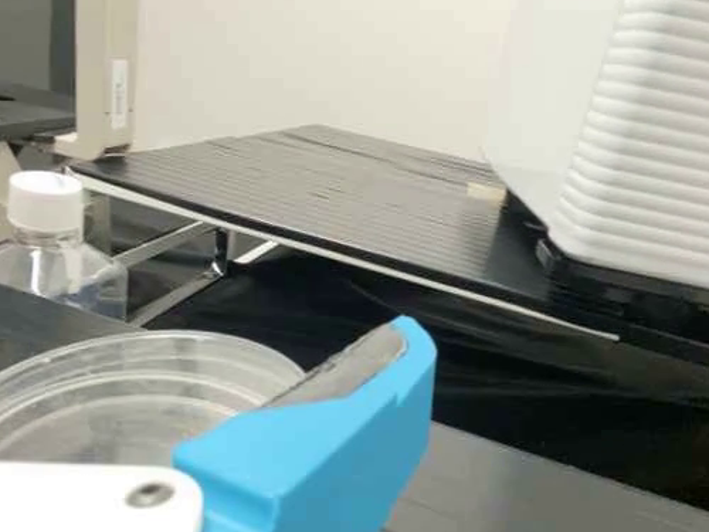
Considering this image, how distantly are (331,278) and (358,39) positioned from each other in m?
0.52

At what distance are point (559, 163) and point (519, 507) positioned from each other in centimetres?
23.3

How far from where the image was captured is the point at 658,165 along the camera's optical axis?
30.1 centimetres

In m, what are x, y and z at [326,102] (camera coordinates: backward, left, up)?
(-1.195, 0.052, 0.305)

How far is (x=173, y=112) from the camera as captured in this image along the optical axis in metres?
1.31

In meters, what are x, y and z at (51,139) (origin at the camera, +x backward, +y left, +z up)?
(-0.500, 0.236, 0.098)

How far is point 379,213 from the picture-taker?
533 mm

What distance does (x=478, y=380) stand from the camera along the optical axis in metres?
0.66

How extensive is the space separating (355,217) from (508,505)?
32.8cm

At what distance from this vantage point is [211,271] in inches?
30.42

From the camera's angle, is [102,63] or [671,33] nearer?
[671,33]

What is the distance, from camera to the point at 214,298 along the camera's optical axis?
2.392 ft

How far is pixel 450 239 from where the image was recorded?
0.50m

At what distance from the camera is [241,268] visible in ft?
2.64

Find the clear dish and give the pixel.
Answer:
(112, 406)

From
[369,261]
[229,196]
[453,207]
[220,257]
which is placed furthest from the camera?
[220,257]

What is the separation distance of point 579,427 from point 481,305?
28.6cm

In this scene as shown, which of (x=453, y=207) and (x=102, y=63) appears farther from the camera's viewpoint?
(x=453, y=207)
